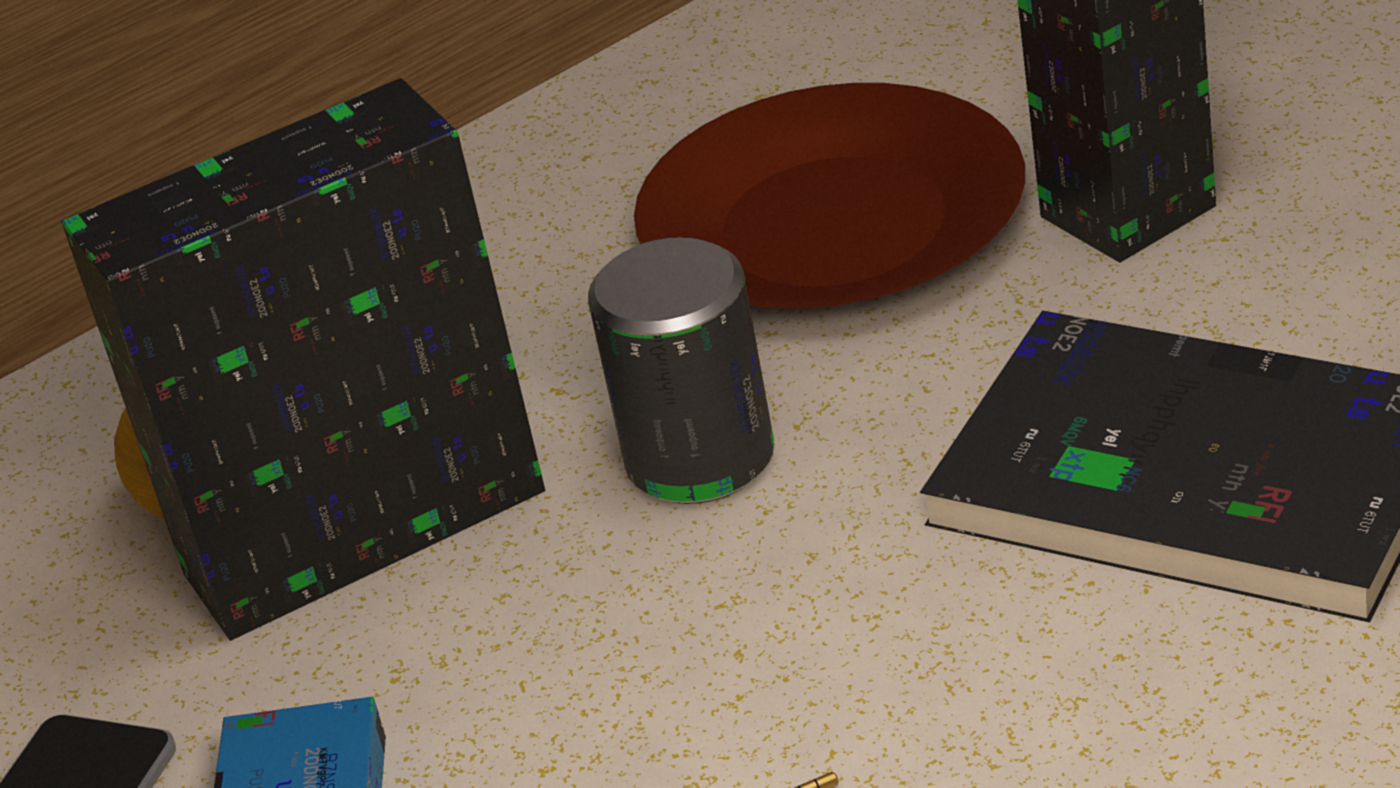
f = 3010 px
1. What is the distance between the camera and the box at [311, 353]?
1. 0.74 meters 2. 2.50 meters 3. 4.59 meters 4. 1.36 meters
4
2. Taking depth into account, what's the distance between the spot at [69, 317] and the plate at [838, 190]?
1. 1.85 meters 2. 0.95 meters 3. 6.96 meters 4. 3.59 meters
1
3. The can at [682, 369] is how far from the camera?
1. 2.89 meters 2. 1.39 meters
2
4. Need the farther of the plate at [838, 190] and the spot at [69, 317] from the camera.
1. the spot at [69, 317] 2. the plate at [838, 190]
1
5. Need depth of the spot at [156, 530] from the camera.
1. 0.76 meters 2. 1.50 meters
2
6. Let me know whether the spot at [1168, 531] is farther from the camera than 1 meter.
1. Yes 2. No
1
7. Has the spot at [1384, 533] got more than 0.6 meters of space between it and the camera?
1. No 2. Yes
2
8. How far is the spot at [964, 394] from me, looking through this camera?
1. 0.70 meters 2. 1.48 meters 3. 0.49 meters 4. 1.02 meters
2
